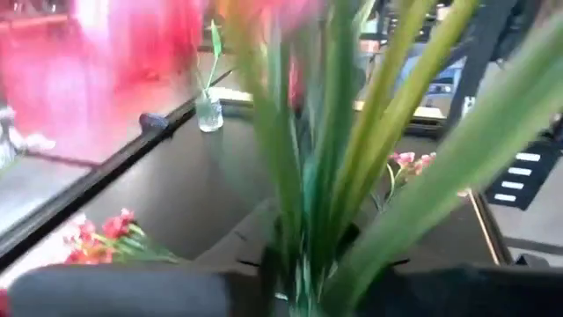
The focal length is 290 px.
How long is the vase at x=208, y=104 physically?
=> Somewhere around 0.103 m.
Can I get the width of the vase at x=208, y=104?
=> I'd say 0.067 m.
